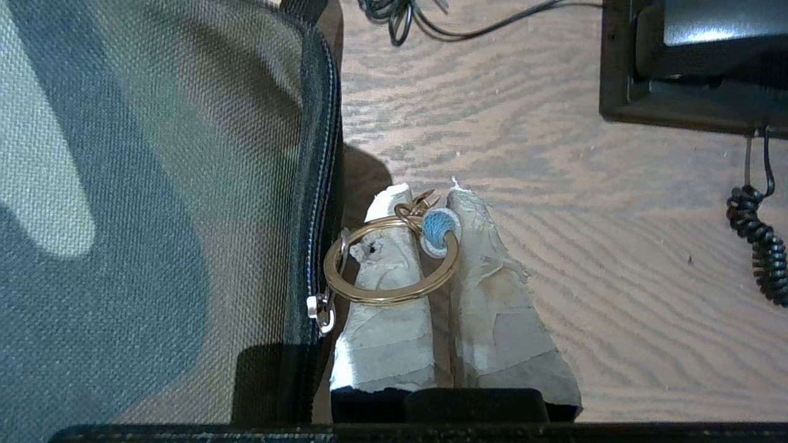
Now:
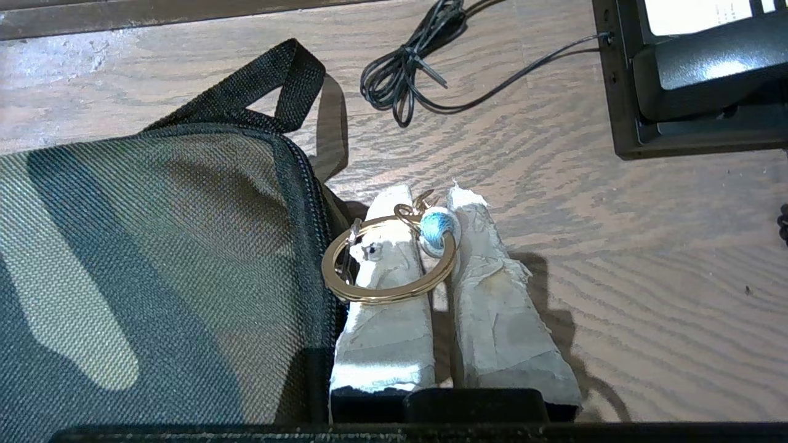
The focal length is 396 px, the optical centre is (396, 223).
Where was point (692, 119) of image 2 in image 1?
[681, 84]
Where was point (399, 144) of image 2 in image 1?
[389, 63]
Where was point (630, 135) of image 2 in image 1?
[618, 93]
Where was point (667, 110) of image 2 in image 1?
[664, 68]
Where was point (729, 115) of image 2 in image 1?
[714, 87]
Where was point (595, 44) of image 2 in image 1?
[598, 1]
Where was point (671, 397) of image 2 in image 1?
[608, 349]
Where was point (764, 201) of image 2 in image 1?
[720, 182]
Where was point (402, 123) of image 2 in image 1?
[396, 41]
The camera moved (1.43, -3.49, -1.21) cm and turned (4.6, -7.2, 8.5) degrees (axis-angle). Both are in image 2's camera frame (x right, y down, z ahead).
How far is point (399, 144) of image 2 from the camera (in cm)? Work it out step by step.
Match in image 1: (389, 63)
Lens distortion: small
With the camera's turn undone = (389, 63) rotated by (-4.6, 7.2, -8.5) degrees = (418, 98)
Disparity in y = 98 - 144 = -46 px
Pixels from centre = 98 - 223 = -125 px
Depth = (focal length * move down - pixels from centre * move ahead) / disparity = (396 * (-3.49) - (-125) * (-1.21)) / (-46) = (-1382.04 - 151.25) / (-46) = -1533.29 / (-46) = 33.3 cm
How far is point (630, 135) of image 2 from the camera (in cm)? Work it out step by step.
Match in image 1: (618, 93)
Lens distortion: small
With the camera's turn undone = (618, 93) rotated by (-4.6, 7.2, -8.5) degrees = (660, 82)
Disparity in y = 82 - 135 = -53 px
Pixels from centre = 82 - 223 = -141 px
Depth = (focal length * move down - pixels from centre * move ahead) / disparity = (396 * (-3.49) - (-141) * (-1.21)) / (-53) = (-1382.04 - 170.61) / (-53) = -1552.65 / (-53) = 29.3 cm
